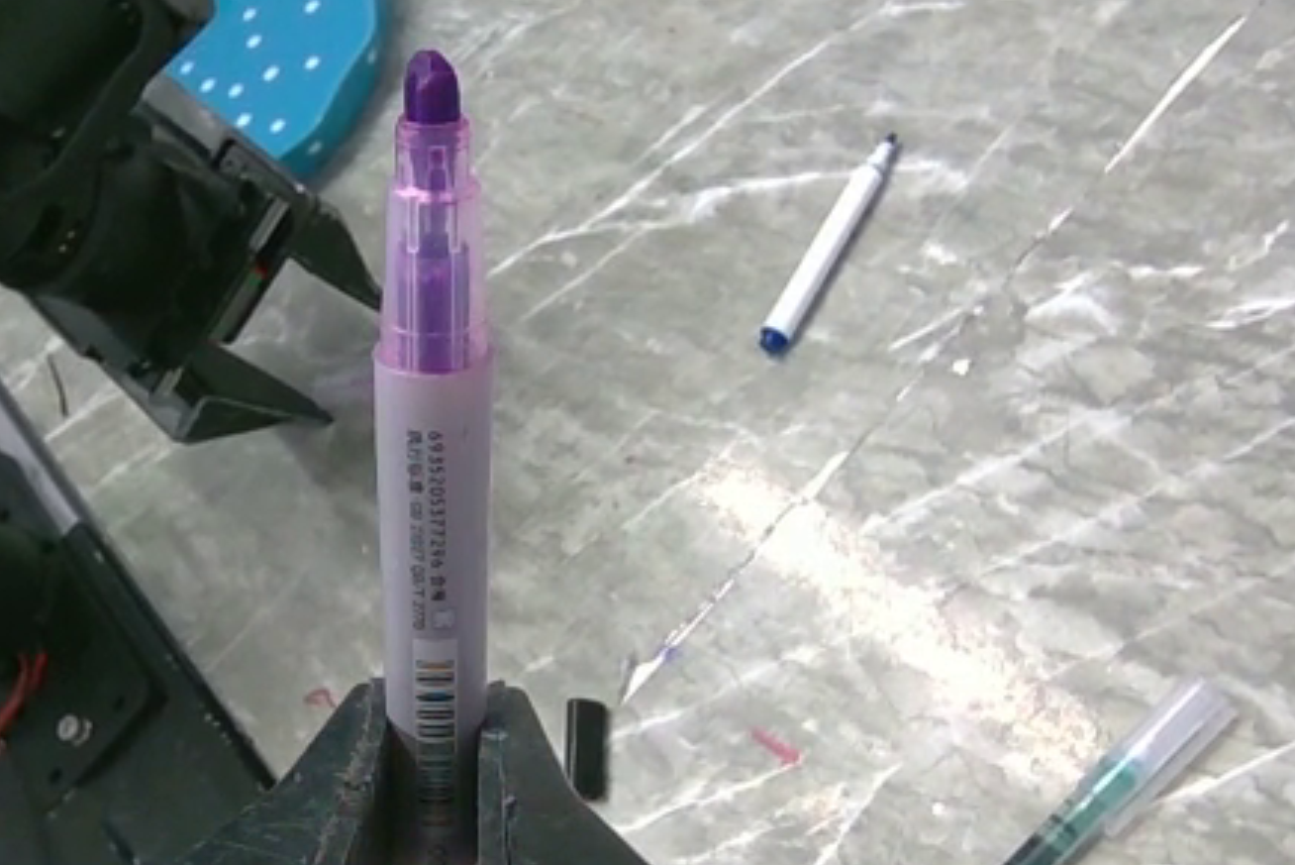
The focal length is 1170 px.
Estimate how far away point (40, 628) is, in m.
0.497
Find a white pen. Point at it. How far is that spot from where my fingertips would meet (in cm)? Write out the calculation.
Where the fingertips would meet: at (437, 716), depth ≈ 14.9 cm
White pen: at (785, 322), depth ≈ 38.5 cm
Forward = object depth - fingertip depth = 38.5 - 14.9 = 23.6 cm
Right of the fingertips ≈ 10.6 cm
Down from the fingertips ≈ -10.0 cm
Distance = √(forward² + right² + down²) = √(23.6² + 10.6² + (-10.0)²) = 27.7 cm
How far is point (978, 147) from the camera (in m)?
0.384
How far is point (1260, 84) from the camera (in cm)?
34.5
